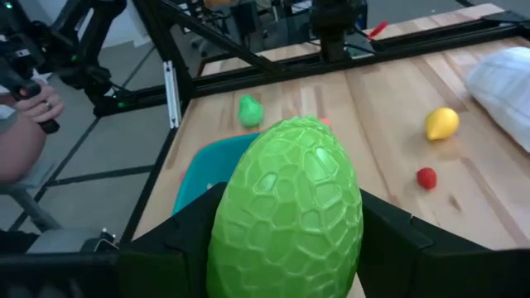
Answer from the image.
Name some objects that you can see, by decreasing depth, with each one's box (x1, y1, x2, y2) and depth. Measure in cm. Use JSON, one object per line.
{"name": "yellow toy lemon", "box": [425, 108, 460, 141], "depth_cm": 38.3}
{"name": "white cloth bag", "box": [465, 47, 530, 152], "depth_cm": 38.2}
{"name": "teal plastic bin", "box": [172, 132, 259, 214], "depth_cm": 37.7}
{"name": "red toy strawberry", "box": [417, 167, 436, 190], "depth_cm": 34.5}

